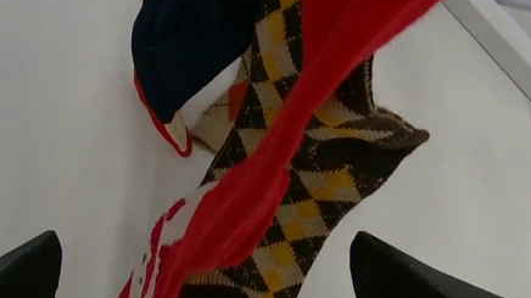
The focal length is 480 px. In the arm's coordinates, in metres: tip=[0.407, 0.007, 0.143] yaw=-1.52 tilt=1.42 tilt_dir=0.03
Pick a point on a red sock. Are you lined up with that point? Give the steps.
Red sock: at (272, 159)
Going straight down, the gripper lands at: (204, 248)
Error right in the image: about 0.008 m
Error up in the image: about 0.002 m
Image right, in the arm's axes = (cos(yaw), sin(yaw)) = (cos(-1.52), sin(-1.52)) = (0.051, -0.999)
Image up, in the arm's axes = (-sin(yaw), cos(yaw)) = (0.999, 0.051)
Move = error right * image right + error up * image up = 0.008 * (0.051, -0.999) + 0.002 * (0.999, 0.051) = (0.002, -0.008) m
New position = tip + move = (0.407, 0.007) + (0.002, -0.008) = (0.409, -0.001) m
Distance to move = sqrt(0.002^2 + (-0.008)^2) = 0.008 m
Lined up (within 0.02 m)? 0.008 < 0.02, so yes
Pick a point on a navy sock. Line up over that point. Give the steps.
Navy sock: at (207, 11)
Going straight down, the gripper lands at: (204, 248)
Error right in the image: about 0.001 m
Error up in the image: about 0.111 m
Image right, in the arm's axes = (cos(yaw), sin(yaw)) = (cos(-1.52), sin(-1.52)) = (0.051, -0.999)
Image up, in the arm's axes = (-sin(yaw), cos(yaw)) = (0.999, 0.051)
Move = error right * image right + error up * image up = 0.001 * (0.051, -0.999) + 0.111 * (0.999, 0.051) = (0.111, 0.005) m
New position = tip + move = (0.407, 0.007) + (0.111, 0.005) = (0.518, 0.012) m
Distance to move = sqrt(0.111^2 + 0.005^2) = 0.111 m
Lined up before the move (within 0.02 m)? 0.111 >= 0.02, so no
